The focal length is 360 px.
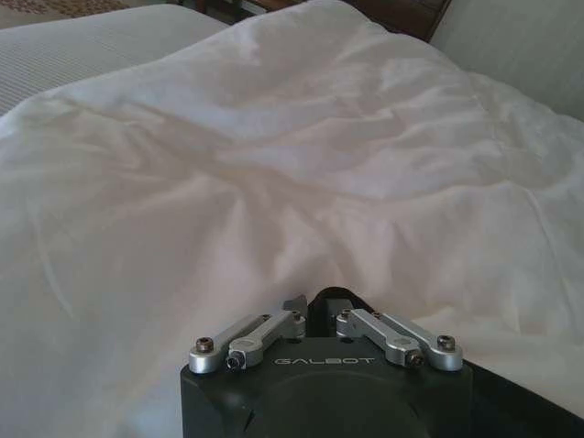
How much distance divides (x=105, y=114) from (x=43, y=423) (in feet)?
0.758

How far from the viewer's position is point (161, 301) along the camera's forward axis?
17.7 centimetres

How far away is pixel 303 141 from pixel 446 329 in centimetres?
23.8

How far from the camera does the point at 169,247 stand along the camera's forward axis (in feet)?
0.670

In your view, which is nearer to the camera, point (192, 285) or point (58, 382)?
point (58, 382)

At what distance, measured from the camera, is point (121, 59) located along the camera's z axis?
0.770 metres

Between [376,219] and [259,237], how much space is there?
0.134m

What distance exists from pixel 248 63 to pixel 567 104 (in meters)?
3.415

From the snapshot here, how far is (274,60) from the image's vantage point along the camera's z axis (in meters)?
0.519

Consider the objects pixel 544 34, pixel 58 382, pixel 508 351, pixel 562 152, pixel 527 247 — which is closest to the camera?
pixel 58 382

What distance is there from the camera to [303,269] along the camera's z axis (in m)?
0.237

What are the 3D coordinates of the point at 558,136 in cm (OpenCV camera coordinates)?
(60.4, -18.6, 81.2)

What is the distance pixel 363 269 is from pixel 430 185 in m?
0.182

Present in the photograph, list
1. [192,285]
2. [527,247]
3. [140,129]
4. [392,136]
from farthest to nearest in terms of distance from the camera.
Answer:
[392,136]
[527,247]
[140,129]
[192,285]

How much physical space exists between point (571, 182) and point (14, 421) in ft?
2.393

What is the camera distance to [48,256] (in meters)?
0.166

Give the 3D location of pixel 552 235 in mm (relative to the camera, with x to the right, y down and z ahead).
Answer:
(283, 19, 389)

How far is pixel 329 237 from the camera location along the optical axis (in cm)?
29.3

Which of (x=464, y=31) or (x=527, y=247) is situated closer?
(x=527, y=247)

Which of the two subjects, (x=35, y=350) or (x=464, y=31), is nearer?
(x=35, y=350)

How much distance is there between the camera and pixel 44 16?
186.2 cm

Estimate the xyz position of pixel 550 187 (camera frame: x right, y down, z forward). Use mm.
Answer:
(378, -46, 523)

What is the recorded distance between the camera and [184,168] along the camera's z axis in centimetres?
28.0
